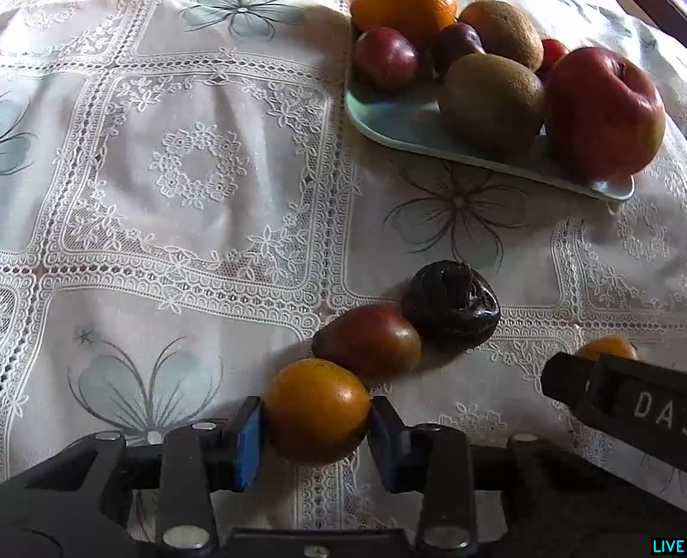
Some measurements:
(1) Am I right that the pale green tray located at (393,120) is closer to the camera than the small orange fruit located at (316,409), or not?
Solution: nope
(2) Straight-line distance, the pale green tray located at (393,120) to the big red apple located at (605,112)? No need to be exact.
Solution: ~4 inches
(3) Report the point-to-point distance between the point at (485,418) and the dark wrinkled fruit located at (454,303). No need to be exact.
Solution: ~2 inches
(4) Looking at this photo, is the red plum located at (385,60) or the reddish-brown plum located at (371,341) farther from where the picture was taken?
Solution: the red plum
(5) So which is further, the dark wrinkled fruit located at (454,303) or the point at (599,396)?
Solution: the dark wrinkled fruit located at (454,303)
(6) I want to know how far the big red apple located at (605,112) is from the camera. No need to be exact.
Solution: ~7 inches
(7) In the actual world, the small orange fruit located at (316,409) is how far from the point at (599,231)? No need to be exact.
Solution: ~8 inches
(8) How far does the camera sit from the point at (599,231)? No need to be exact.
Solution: ~9 inches
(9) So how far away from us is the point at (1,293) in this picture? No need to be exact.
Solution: ~6 inches
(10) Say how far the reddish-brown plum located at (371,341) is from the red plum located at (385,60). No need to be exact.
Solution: ~6 inches
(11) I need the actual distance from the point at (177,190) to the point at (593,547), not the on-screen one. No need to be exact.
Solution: ~8 inches
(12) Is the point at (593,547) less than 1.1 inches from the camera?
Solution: nope
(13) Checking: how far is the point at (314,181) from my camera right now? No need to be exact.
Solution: ~8 inches
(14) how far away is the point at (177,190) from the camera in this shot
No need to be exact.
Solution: ~8 inches
